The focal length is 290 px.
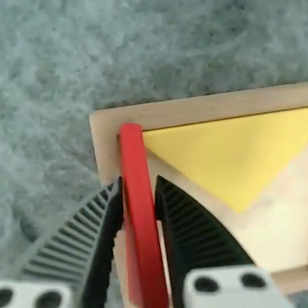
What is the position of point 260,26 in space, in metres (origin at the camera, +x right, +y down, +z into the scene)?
(0.042, -0.051, 0.117)

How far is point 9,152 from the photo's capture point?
12.8 centimetres

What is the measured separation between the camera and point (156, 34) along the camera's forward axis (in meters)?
0.116

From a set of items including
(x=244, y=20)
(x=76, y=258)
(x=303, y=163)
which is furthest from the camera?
(x=303, y=163)

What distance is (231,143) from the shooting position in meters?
0.128

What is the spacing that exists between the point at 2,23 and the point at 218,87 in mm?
90

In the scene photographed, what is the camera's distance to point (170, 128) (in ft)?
0.405

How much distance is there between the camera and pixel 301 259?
0.517 ft

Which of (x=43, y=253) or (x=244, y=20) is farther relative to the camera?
(x=244, y=20)

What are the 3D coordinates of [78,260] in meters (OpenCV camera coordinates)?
(-0.022, 0.031, 0.083)

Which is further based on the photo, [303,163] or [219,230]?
[303,163]

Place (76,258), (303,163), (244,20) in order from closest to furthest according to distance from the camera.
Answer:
(76,258), (244,20), (303,163)

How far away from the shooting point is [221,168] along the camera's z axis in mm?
131

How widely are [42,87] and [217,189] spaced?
89 millimetres

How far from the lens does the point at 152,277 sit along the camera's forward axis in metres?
0.095

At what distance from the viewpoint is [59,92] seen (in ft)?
0.398

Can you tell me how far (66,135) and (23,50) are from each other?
0.038 m

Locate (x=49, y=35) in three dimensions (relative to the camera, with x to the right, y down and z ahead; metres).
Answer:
(-0.041, -0.047, 0.115)

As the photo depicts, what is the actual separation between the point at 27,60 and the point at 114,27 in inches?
1.48

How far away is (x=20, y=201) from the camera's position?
0.443 ft

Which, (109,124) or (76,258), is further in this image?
(109,124)

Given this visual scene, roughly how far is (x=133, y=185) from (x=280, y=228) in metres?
0.088

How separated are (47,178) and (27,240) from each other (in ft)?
0.113
